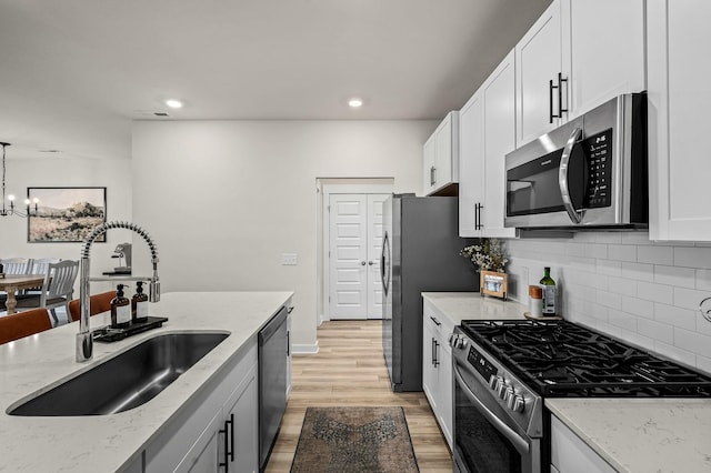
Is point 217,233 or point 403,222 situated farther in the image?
point 217,233

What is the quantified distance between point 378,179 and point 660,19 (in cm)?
333

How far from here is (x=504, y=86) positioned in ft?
6.89

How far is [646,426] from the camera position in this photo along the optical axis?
2.95 feet

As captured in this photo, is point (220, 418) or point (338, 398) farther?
point (338, 398)

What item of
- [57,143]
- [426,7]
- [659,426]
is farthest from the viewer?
[57,143]

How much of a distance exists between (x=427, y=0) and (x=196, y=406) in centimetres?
228

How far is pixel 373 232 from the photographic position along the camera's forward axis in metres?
5.84

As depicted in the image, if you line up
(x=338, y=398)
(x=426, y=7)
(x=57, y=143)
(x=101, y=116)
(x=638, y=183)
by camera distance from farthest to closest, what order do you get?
(x=57, y=143) → (x=101, y=116) → (x=338, y=398) → (x=426, y=7) → (x=638, y=183)

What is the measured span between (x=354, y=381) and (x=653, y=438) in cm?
278

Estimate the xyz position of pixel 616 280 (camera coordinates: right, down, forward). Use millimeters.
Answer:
(1149, 193, 1640)

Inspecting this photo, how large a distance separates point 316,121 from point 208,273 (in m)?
2.13

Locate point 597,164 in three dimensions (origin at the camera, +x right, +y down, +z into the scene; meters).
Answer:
(0.79, -0.24, 1.22)

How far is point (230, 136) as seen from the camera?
167 inches

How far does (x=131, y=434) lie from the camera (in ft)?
2.76

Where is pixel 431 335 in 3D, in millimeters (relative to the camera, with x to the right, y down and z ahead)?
(556, 726, 2715)

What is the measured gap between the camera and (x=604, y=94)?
4.09ft

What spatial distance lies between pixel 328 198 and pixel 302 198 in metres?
1.58

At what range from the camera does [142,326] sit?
169 cm

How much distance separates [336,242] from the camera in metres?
5.84

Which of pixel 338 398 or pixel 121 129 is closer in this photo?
pixel 338 398

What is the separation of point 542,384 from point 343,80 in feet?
9.17

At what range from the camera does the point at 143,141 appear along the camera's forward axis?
4.22m
